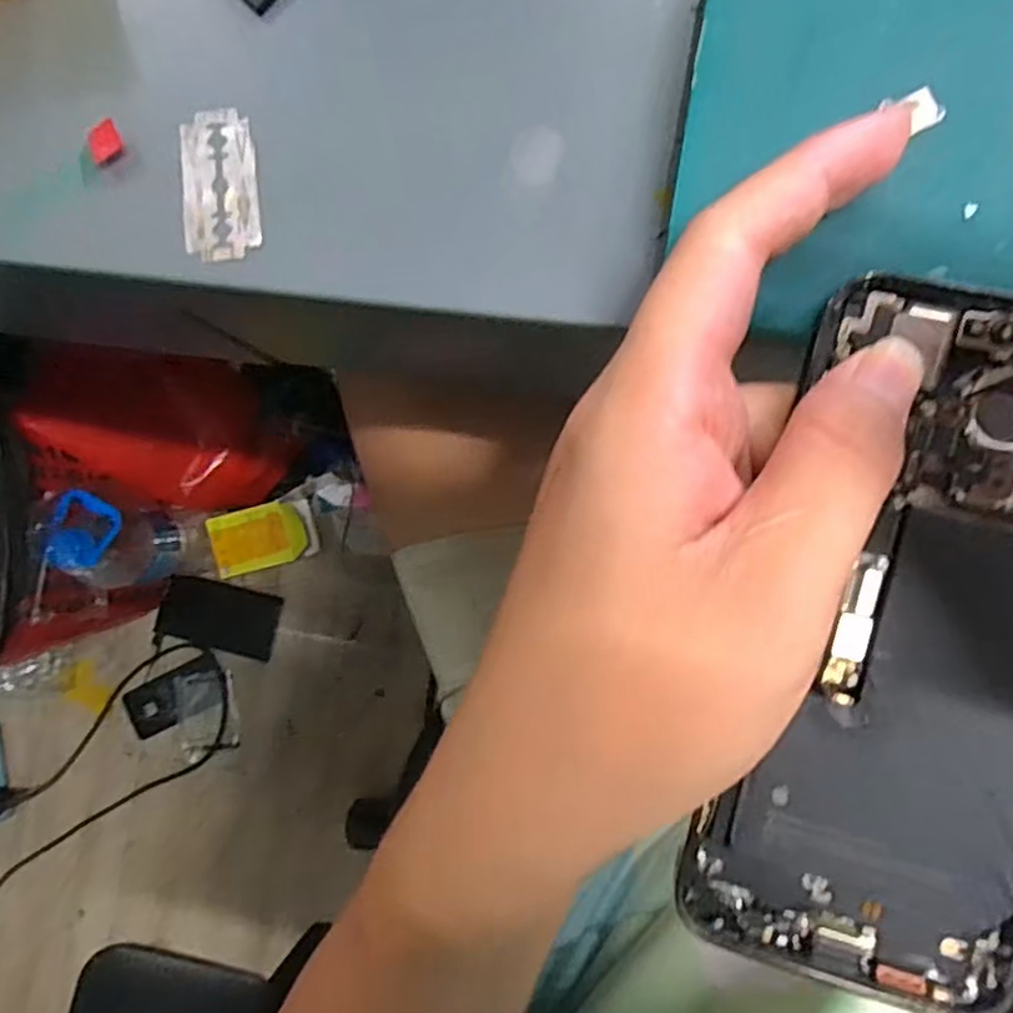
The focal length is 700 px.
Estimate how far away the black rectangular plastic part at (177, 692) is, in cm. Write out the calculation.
Opposite edges: (128, 719), (218, 674)
True span: about 13.6 cm
Span in the image = sqrt((218 - 128)^2 + (719 - 674)^2) = 101 px
Distance from the camera = focal length * true span / span in the image = 700 * 13.6 / 101 = 94.3 cm
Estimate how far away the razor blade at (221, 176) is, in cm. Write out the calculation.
Opposite edges: (212, 110), (225, 261)
True span: about 4.3 cm
Span in the image = sqrt((225 - 212)^2 + (261 - 110)^2) = 152 px
Distance from the camera = focal length * true span / span in the image = 700 * 4.3 / 152 = 19.8 cm
